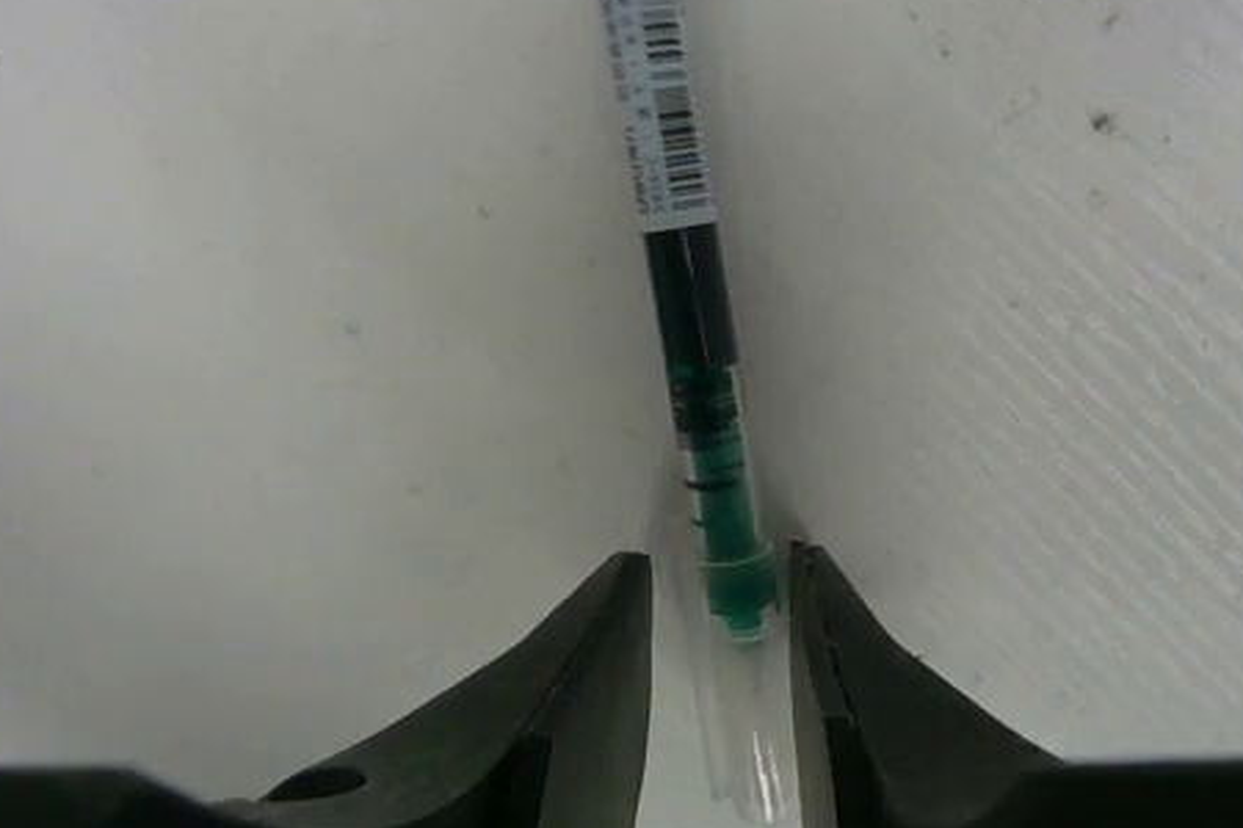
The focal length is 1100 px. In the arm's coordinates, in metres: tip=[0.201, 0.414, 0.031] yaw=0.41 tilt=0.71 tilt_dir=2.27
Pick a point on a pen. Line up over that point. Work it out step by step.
Pen: at (738, 677)
Going straight down, the gripper lands at: (721, 571)
Gap right in the image ≈ 0.000 m
Gap up in the image ≈ -0.017 m
Image right, in the arm's axes = (cos(yaw), sin(yaw)) = (cos(0.41), sin(0.41)) = (0.917, 0.399)
Image up, in the arm's axes = (-sin(yaw), cos(yaw)) = (-0.399, 0.917)
Move = gap right * image right + gap up * image up = 0.000 * (0.917, 0.399) + (-0.017) * (-0.399, 0.917) = (0.007, -0.016) m
Target = tip + move = (0.201, 0.414) + (0.007, -0.016) = (0.208, 0.398) m
Length of the move = sqrt(0.007^2 + (-0.016)^2) = 0.017 m
Lined up to begin with (within 0.02 m)? 0.017 < 0.02, so yes
